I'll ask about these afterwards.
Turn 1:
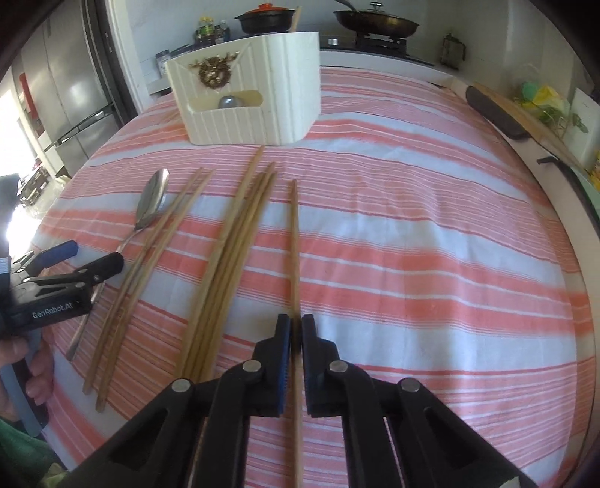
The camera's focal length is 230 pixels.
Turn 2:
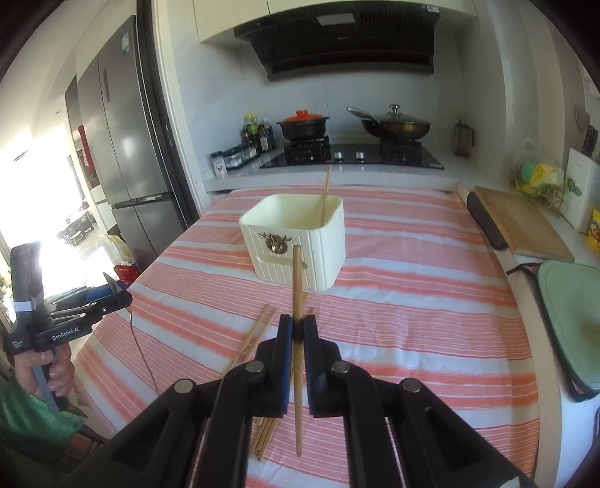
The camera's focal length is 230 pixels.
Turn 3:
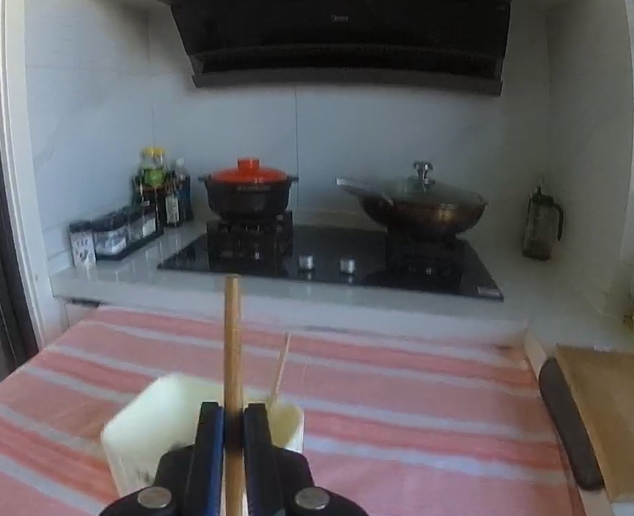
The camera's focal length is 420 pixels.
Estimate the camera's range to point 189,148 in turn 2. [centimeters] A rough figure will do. 82
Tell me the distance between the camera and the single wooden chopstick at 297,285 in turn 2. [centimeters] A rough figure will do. 13
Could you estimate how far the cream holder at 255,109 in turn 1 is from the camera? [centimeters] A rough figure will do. 19
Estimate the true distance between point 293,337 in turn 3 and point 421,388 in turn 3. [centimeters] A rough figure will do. 25
